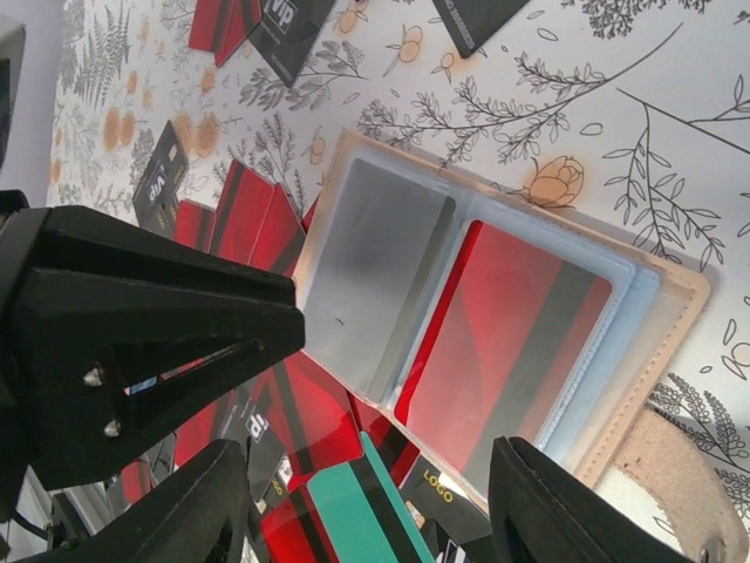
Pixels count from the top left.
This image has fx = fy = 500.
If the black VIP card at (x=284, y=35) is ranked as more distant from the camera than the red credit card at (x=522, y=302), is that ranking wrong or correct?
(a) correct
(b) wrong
a
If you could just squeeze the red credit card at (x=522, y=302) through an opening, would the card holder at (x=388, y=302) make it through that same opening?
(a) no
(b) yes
a
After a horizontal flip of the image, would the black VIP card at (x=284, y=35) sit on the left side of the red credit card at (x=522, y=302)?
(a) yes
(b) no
b
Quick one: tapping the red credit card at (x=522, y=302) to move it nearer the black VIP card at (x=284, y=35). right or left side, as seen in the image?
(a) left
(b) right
b
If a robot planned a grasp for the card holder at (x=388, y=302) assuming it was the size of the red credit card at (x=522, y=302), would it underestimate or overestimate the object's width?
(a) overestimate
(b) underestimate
b
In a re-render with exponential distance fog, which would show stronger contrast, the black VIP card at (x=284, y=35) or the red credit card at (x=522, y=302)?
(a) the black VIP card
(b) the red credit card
b
